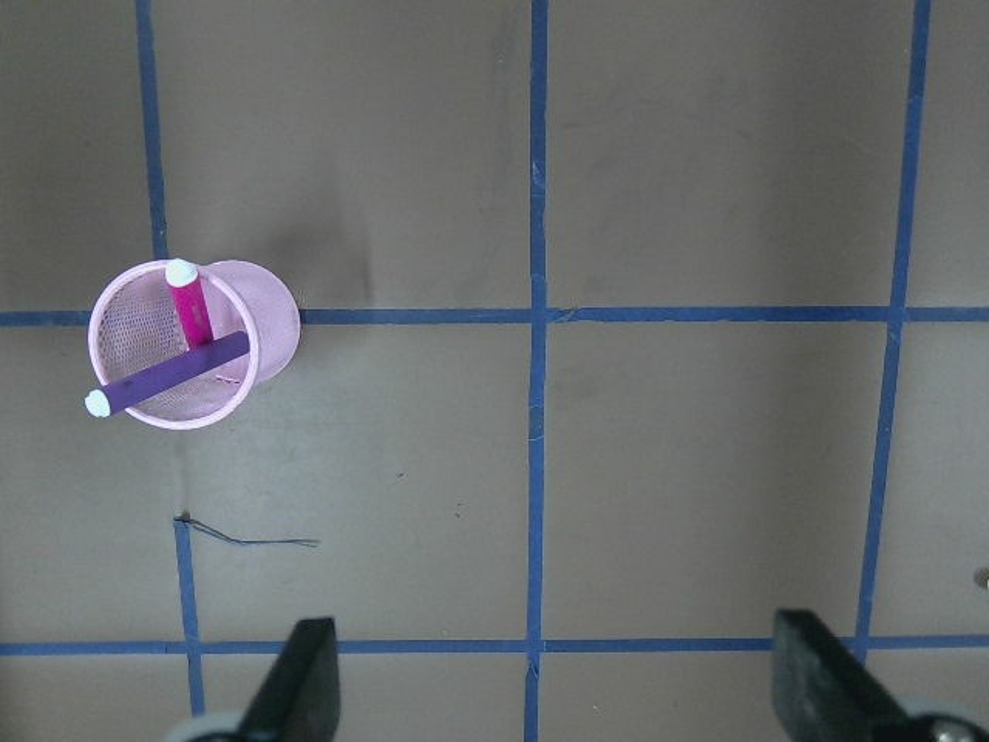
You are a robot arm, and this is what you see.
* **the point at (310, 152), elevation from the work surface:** 0 mm
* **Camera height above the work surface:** 474 mm
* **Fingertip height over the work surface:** 328 mm
